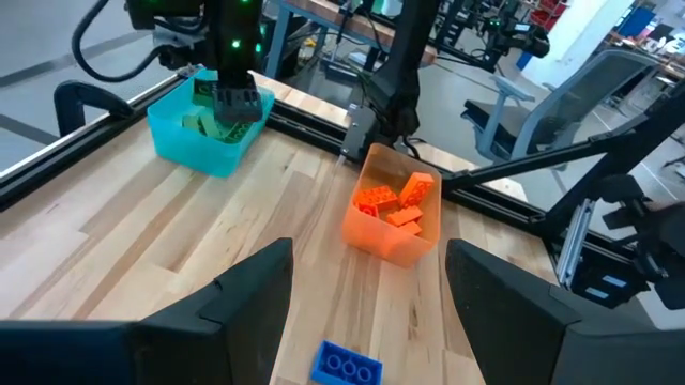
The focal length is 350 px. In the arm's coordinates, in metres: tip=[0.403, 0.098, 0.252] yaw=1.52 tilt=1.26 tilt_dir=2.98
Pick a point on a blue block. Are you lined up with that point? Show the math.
Blue block: pixel (344, 368)
Where the gripper would land if it went straight down: below the image
Gap right in the image ≈ 0.070 m
Gap up in the image ≈ 0.084 m
Image right, in the arm's axes = (cos(yaw), sin(yaw)) = (cos(1.52), sin(1.52)) = (0.051, 0.999)
Image up, in the arm's axes = (-sin(yaw), cos(yaw)) = (-0.999, 0.051)
Move = gap right × image right + gap up × image up = 0.070 × (0.051, 0.999) + 0.084 × (-0.999, 0.051) = (-0.080, 0.074) m
New position = tip + move = (0.403, 0.098) + (-0.080, 0.074) = (0.323, 0.172) m
Distance to move = √((-0.080)² + 0.074²) = 0.109 m
Lined up (within 0.02 m)? 0.109 ≥ 0.02, so no
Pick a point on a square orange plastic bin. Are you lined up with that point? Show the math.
Square orange plastic bin: pixel (369, 233)
Where the gripper would land if it went straight down: below the image
Gap right in the image ≈ 0.096 m
Gap up in the image ≈ 0.251 m
Image right, in the arm's axes = (cos(yaw), sin(yaw)) = (cos(1.52), sin(1.52)) = (0.051, 0.999)
Image up, in the arm's axes = (-sin(yaw), cos(yaw)) = (-0.999, 0.051)
Move = gap right × image right + gap up × image up = 0.096 × (0.051, 0.999) + 0.251 × (-0.999, 0.051) = (-0.246, 0.109) m
New position = tip + move = (0.403, 0.098) + (-0.246, 0.109) = (0.157, 0.207) m
Distance to move = √((-0.246)² + 0.109²) = 0.269 m
Lined up (within 0.02 m)? 0.269 ≥ 0.02, so no
